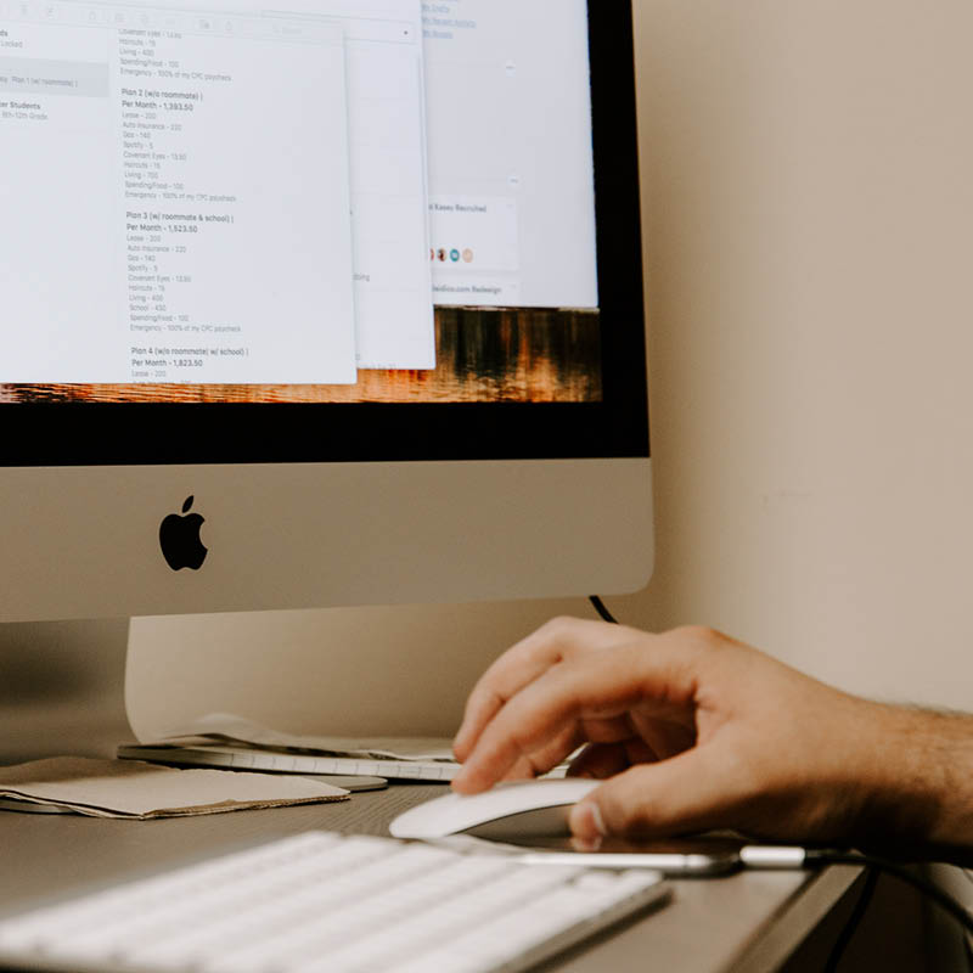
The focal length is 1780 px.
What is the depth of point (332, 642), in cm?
127.1
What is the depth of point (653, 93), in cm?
126.0
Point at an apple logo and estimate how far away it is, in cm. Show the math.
Pixel: (183, 539)
Edges: (181, 569), (186, 498)
Size in the image = √((186 − 181)² + (569 − 498)²) = 71 px
Actual size ≈ 3.7 cm
Depth = focal length × actual size ÷ size in the image = 1780 × 3.7 ÷ 71 = 92.8 cm
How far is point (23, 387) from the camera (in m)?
0.88
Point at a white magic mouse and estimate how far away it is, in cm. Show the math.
Pixel: (499, 811)
Edges: (389, 828), (599, 785)
Size in the image = √((599 − 389)² + (828 − 785)²) = 214 px
Actual size ≈ 9.1 cm
Depth = focal length × actual size ÷ size in the image = 1780 × 9.1 ÷ 214 = 75.7 cm
